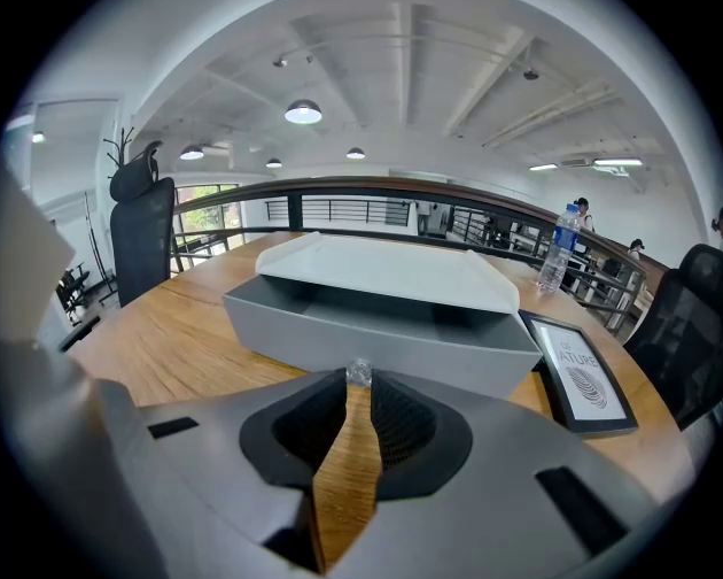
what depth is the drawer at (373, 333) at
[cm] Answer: about 11.7 cm
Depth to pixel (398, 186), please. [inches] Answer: about 23.6 in
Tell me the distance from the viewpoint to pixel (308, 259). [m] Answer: about 0.185 m
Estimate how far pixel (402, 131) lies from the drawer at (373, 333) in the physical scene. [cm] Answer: about 597.0 cm
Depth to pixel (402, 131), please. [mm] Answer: about 3816 mm
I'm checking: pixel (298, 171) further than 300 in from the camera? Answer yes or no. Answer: no
